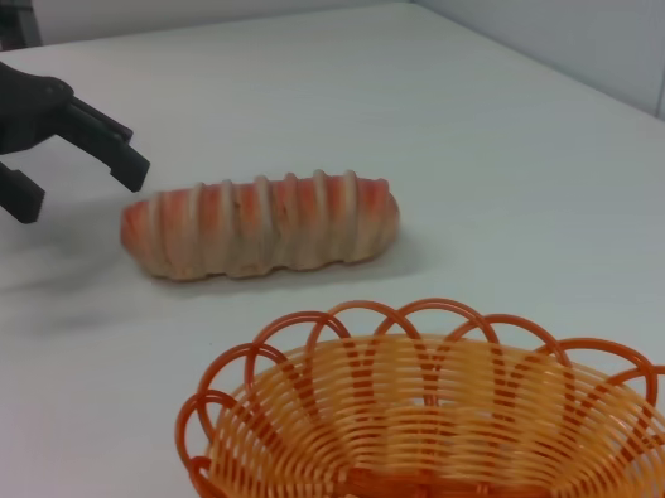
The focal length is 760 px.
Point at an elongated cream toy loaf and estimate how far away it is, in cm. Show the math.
Location: (261, 226)
Edges: (121, 242), (399, 210)
Size in the image = sqrt((399 - 121)**2 + (242 - 210)**2) = 280 px
Actual size ~ 14.4 cm
Depth = focal length * actual size / size in the image = 760 * 14.4 / 280 = 39.1 cm
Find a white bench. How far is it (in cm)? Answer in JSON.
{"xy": [545, 177], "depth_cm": 51.0}
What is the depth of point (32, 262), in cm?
42.3
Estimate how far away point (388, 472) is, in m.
0.274
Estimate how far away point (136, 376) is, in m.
0.341
